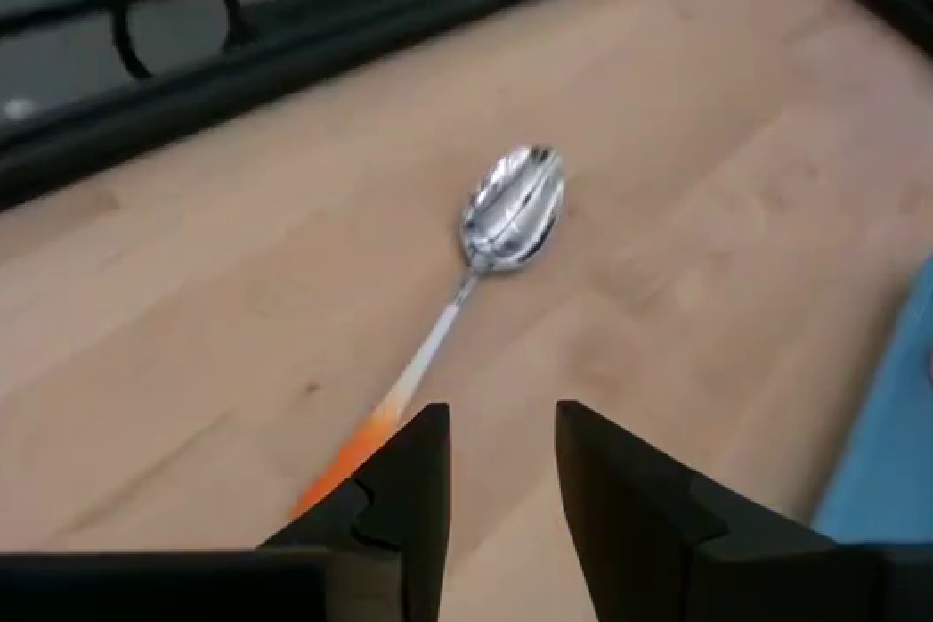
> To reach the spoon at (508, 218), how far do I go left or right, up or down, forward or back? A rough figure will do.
Right 0.02 m / up 0.01 m / forward 0.17 m
